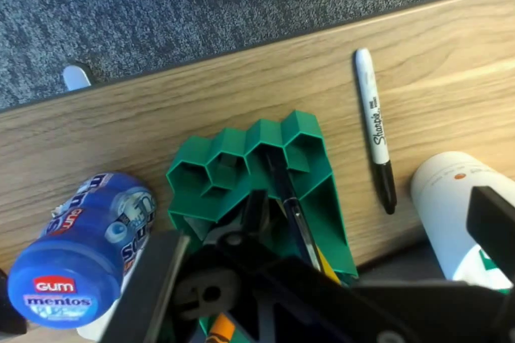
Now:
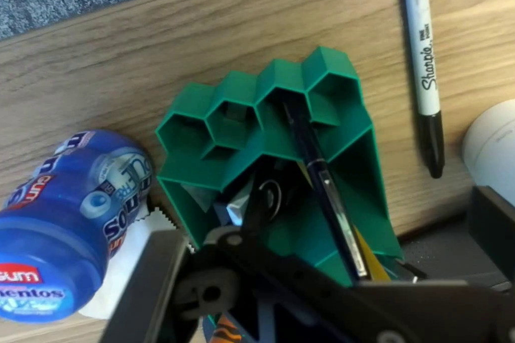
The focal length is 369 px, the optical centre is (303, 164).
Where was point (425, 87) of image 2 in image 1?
[376, 142]
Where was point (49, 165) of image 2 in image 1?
[78, 200]
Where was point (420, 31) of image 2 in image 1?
[370, 102]
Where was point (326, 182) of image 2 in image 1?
[297, 215]
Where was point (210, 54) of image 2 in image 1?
[210, 115]
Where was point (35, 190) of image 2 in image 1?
[70, 220]
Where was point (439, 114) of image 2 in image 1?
[389, 163]
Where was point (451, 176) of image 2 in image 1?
[403, 212]
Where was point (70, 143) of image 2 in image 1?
[92, 183]
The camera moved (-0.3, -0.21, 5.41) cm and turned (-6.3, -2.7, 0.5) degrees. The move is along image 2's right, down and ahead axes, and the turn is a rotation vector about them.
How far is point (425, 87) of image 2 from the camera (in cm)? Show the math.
Match in image 1: (376, 142)
Lens distortion: small
Corrected for the turn = (376, 142) rotated by (6.3, 2.7, -0.5) degrees = (395, 100)
Parallax in x = 395 - 425 = -30 px
Pixels from centre = 395 - 303 = 92 px
Depth = (focal length · move right - pixels from centre · move ahead) / parallax = (369 · (-0.3) - 92 · 5.41) / (-30) = (-110.7 - 497.72) / (-30) = -608.42 / (-30) = 20.3 cm
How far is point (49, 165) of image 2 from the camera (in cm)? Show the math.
Match in image 1: (78, 200)
Lens distortion: small
Corrected for the turn = (78, 200) rotated by (6.3, 2.7, -0.5) degrees = (102, 161)
Parallax in x = 102 - 49 = 53 px
Pixels from centre = 102 - 303 = -201 px
Depth = (focal length · move right - pixels from centre · move ahead) / parallax = (369 · (-0.3) - (-201) · 5.41) / 53 = (-110.7 - (-1087.41)) / 53 = 976.71 / 53 = 18.4 cm
